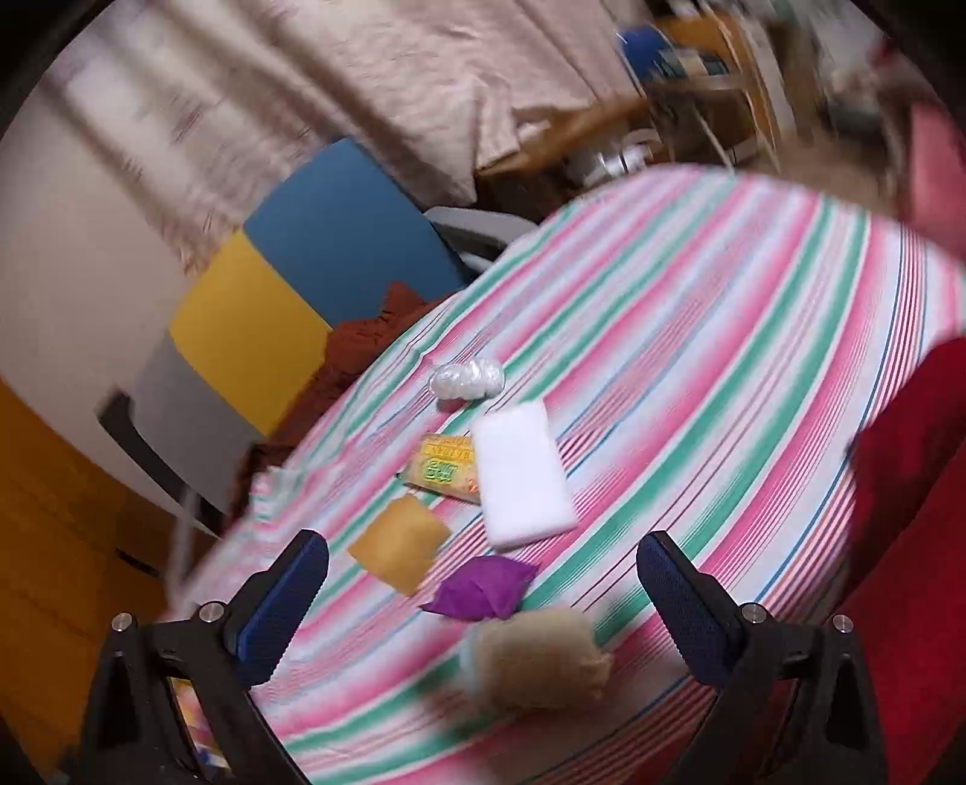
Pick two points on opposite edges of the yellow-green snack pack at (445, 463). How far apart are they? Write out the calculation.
True size ≈ 5.0 cm
Endpoints: (437, 494), (453, 435)
Size in pixels = √((453 − 437)² + (494 − 435)²) = 61 px
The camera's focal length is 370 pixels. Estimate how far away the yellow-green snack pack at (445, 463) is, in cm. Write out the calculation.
Depth = focal length × true size / size in pixels = 370 × 5.0 / 61 = 30.3 cm
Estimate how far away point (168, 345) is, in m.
0.785
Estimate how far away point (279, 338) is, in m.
0.864
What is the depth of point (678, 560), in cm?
8.7
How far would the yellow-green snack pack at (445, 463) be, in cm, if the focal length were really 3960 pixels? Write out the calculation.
Depth = focal length × true size / size in pixels = 3960 × 5.0 / 61 = 324.6 cm
